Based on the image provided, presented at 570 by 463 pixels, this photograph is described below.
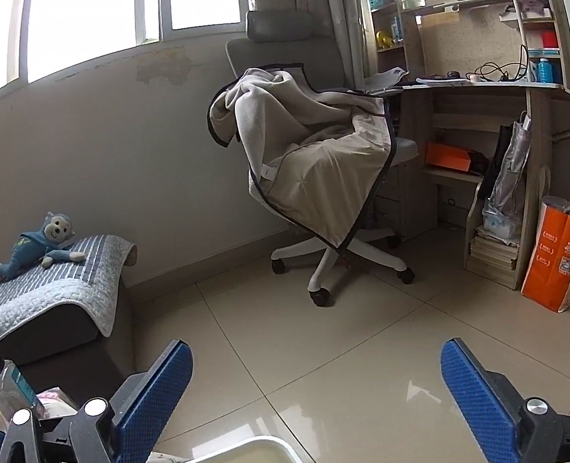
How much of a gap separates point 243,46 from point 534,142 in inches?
43.79

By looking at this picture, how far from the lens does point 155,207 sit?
1.195 m

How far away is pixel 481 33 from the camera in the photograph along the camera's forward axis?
37.46 inches

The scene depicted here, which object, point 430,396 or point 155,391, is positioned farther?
point 430,396

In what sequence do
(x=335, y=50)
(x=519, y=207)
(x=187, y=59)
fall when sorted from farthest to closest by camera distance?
(x=335, y=50), (x=187, y=59), (x=519, y=207)

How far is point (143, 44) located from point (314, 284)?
3.864 feet

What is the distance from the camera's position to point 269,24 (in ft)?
3.571

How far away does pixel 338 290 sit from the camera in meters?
1.079

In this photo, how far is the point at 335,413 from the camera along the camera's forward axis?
1.975 feet

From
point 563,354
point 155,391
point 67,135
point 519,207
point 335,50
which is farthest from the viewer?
point 335,50

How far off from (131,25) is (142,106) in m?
0.412

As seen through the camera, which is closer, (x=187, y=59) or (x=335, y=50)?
(x=187, y=59)

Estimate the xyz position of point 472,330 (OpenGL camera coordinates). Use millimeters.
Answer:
(538, -281, -737)

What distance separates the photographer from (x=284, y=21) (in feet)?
3.639

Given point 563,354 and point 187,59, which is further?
point 187,59

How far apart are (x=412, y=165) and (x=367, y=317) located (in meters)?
0.748

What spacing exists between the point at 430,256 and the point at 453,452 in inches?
34.58

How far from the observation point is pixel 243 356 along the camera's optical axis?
0.841 metres

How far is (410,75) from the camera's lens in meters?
1.291

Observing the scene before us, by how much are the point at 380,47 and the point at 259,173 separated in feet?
3.852

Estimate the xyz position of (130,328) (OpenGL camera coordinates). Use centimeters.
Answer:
(-56.7, -33.3, -97.4)

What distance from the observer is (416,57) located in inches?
50.77

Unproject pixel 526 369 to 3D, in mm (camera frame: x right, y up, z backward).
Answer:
(609, -342, -542)
